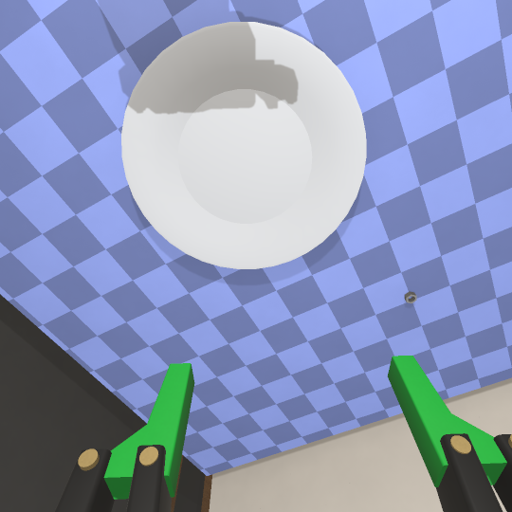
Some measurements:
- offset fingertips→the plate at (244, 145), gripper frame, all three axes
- 2.1 centimetres left, 1.8 centimetres up, 26.4 centimetres forward
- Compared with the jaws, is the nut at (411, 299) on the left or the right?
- Right
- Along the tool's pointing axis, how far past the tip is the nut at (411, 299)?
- Approximately 26.5 centimetres
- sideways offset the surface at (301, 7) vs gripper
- 3.0 centimetres right
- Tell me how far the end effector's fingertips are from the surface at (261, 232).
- Approximately 27.1 centimetres
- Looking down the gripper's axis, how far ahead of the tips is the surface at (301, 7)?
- Approximately 26.8 centimetres
